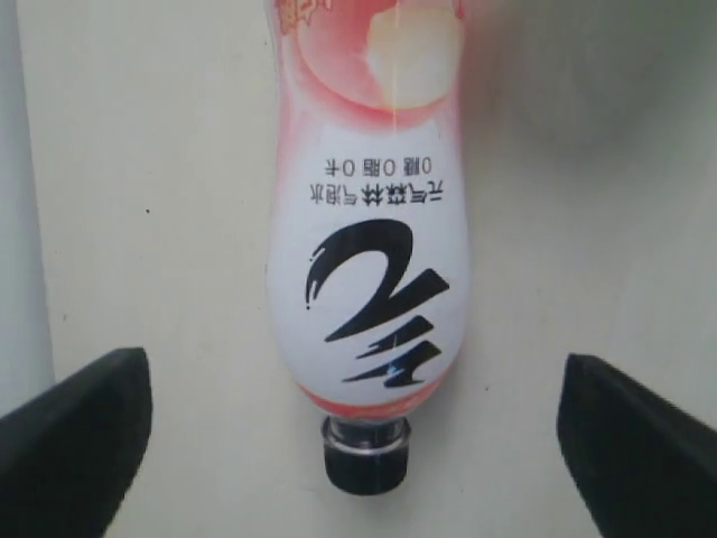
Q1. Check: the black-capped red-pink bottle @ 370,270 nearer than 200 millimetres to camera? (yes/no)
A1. yes

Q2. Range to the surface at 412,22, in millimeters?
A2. 139 millimetres

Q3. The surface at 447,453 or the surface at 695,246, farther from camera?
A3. the surface at 447,453

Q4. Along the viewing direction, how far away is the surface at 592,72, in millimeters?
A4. 176 millimetres

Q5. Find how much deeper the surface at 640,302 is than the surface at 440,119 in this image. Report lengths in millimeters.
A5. 35 millimetres

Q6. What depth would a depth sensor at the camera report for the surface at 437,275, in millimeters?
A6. 153 millimetres

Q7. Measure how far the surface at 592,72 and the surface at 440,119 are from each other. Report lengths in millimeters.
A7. 62 millimetres

